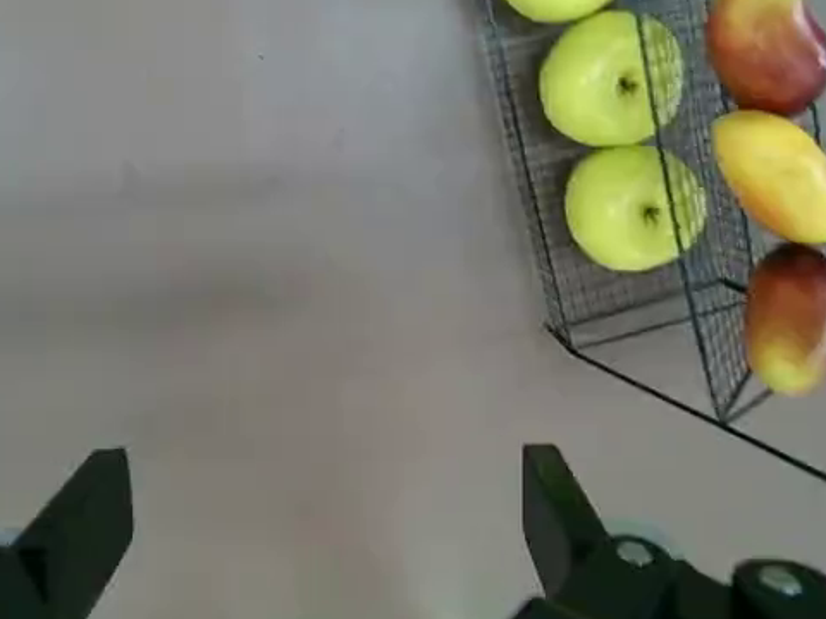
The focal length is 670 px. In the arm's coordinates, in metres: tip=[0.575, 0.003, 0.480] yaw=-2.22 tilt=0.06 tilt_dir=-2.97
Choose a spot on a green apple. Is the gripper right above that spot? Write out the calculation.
Green apple: pixel (594, 86)
Where the gripper would land: (337, 196)
Offset right in the picture ≈ 0.203 m
Offset up in the picture ≈ 0.096 m
Picture right, in the arm's axes = (cos(yaw), sin(yaw)) = (cos(-2.22), sin(-2.22)) = (-0.605, -0.797)
Picture up, in the arm's axes = (-sin(yaw), cos(yaw)) = (0.797, -0.605)
Move = offset right × picture right + offset up × picture up = 0.203 × (-0.605, -0.797) + 0.096 × (0.797, -0.605) = (-0.046, -0.220) m
New position = tip + move = (0.575, 0.003) + (-0.046, -0.220) = (0.529, -0.217) m
Distance to move = √((-0.046)² + (-0.220)²) = 0.225 m
Lined up (within 0.02 m)? 0.225 ≥ 0.02, so no
